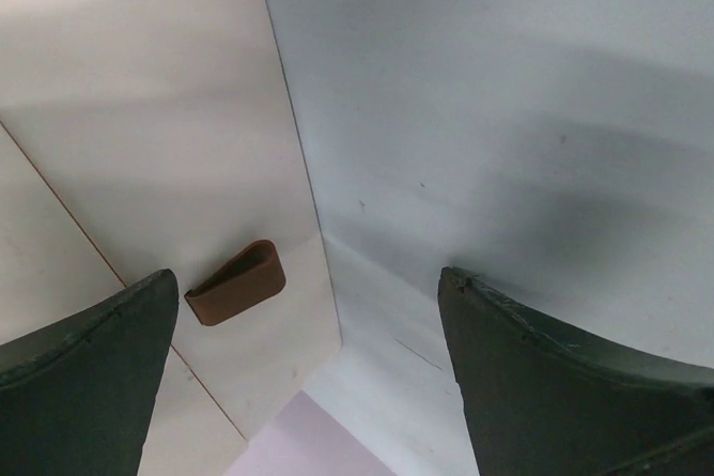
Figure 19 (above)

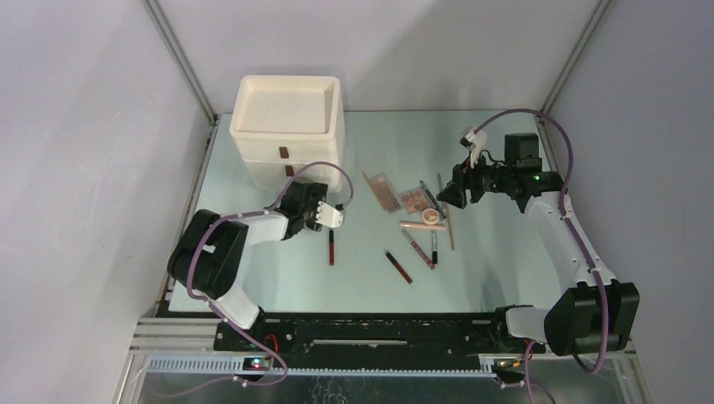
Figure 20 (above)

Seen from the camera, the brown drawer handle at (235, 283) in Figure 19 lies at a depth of 15.9 cm.
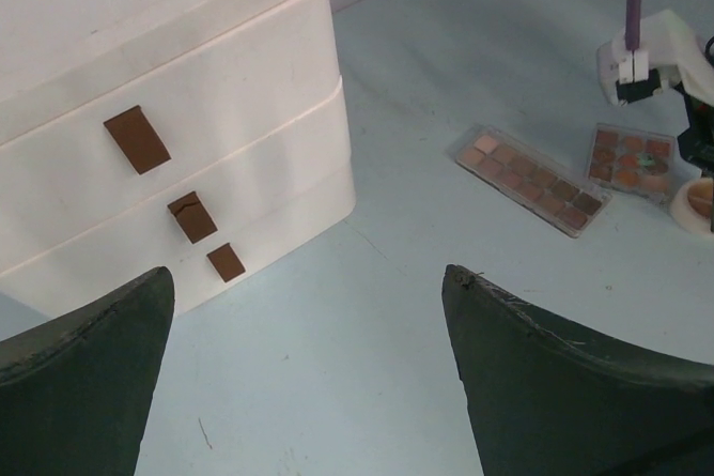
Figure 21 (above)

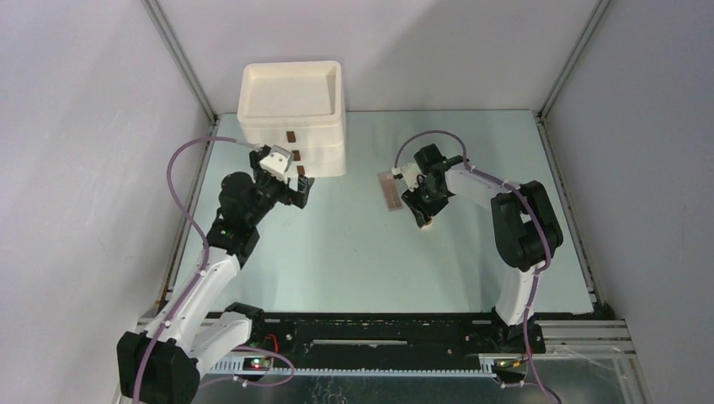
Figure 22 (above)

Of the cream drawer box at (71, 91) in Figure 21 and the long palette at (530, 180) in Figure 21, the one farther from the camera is the long palette.
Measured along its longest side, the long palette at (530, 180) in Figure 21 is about 13.3 cm.
